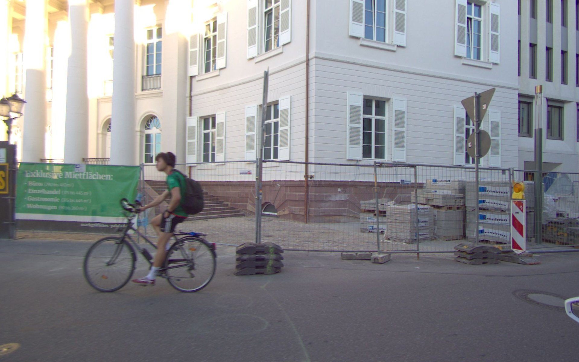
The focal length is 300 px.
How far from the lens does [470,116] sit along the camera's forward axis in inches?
256

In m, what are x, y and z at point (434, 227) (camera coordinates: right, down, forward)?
(4.24, 1.26, 8.84)

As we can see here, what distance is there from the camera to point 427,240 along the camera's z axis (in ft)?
26.9

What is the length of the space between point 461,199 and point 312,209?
5.29 m

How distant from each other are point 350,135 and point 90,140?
16202 mm

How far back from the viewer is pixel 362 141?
13034 millimetres

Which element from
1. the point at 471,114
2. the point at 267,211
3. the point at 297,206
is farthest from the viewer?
the point at 267,211

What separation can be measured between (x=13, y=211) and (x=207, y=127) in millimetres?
10080

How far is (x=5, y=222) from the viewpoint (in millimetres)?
7836

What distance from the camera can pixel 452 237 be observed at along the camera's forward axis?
8790 millimetres

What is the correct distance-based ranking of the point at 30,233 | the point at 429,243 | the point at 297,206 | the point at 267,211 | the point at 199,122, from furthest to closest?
1. the point at 199,122
2. the point at 267,211
3. the point at 297,206
4. the point at 30,233
5. the point at 429,243

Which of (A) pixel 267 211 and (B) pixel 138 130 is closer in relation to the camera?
(A) pixel 267 211

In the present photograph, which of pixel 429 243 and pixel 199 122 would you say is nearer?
pixel 429 243

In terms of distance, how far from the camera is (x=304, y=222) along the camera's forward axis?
11.6m

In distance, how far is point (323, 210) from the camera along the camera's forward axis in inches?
477

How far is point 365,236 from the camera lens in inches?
347

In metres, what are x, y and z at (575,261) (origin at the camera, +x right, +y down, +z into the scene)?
(5.77, 1.53, 6.04)

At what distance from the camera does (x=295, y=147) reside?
12.7m

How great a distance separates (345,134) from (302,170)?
2.29 m

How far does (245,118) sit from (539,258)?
40.0 ft

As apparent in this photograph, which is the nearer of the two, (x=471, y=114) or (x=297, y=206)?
(x=471, y=114)

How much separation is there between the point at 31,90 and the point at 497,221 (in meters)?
21.2

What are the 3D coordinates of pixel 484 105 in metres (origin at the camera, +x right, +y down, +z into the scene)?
(4.06, -1.57, 6.26)
